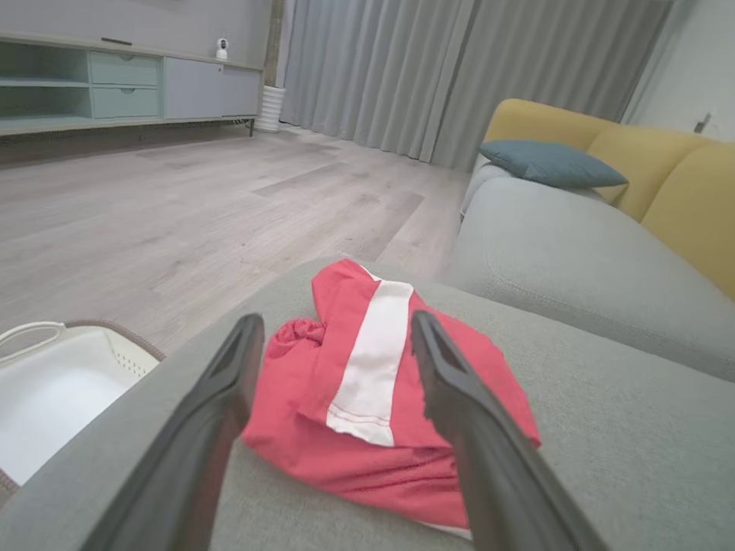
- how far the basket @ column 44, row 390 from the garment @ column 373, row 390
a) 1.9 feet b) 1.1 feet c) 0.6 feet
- a
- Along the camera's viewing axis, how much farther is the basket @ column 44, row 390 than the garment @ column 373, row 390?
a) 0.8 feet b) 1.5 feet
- a
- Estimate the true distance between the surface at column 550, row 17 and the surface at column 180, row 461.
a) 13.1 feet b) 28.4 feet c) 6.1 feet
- a
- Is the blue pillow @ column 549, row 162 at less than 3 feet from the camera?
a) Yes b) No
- b
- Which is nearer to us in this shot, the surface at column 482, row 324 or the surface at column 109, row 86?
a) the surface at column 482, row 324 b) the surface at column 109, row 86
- a
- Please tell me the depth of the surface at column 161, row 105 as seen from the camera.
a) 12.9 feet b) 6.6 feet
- b
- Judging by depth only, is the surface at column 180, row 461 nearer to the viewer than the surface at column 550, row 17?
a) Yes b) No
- a
